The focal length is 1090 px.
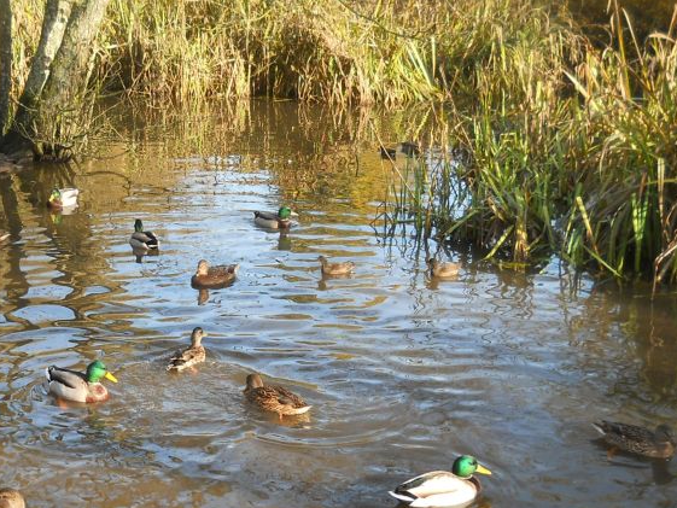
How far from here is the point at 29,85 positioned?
16892 mm

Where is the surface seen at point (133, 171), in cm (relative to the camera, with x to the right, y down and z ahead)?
(-324, -130, 1707)

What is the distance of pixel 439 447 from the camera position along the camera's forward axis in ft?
24.7

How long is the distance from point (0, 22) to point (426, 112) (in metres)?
8.45

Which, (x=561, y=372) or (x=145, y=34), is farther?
(x=145, y=34)

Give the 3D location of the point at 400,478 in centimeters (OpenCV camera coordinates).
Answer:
(40, 146, 709)

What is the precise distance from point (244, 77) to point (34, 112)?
6412 mm

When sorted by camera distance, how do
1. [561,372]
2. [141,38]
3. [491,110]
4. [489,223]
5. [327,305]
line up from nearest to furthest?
[561,372]
[327,305]
[489,223]
[491,110]
[141,38]

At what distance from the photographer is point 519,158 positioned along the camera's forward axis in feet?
40.6

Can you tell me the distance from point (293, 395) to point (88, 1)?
1052 cm

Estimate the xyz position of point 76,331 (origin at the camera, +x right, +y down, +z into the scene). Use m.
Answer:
(-2.37, 0.70, 9.73)

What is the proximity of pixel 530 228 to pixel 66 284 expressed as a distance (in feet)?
16.7

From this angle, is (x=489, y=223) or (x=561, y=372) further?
(x=489, y=223)

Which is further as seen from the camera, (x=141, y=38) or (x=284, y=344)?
(x=141, y=38)

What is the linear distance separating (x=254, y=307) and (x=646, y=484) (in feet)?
15.3

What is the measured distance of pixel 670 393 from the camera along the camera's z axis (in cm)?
858

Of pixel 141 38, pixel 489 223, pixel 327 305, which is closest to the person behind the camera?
pixel 327 305

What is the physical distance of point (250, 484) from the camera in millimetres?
6864

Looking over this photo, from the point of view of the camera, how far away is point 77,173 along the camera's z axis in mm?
17026

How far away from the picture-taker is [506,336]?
32.1 ft

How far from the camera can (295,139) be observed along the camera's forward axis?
778 inches

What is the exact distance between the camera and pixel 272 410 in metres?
7.88

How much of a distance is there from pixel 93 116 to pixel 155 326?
1026 centimetres
